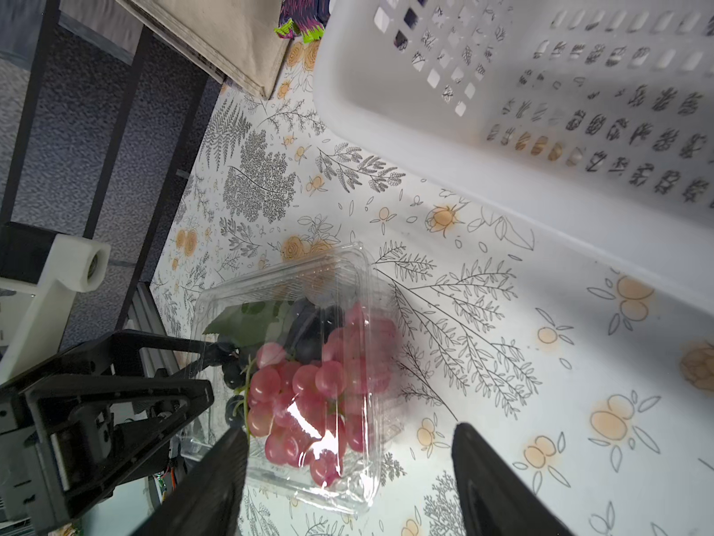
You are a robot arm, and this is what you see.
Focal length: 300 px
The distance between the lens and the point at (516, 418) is 16.5 centimetres.
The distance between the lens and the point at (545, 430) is 15.7 centimetres.
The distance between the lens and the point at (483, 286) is 18.6 centimetres.
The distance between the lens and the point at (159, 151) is 49.1 centimetres.
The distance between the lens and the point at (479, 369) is 18.0 centimetres.
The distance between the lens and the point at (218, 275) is 38.1 centimetres.
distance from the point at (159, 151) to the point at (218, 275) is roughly 26.9 centimetres
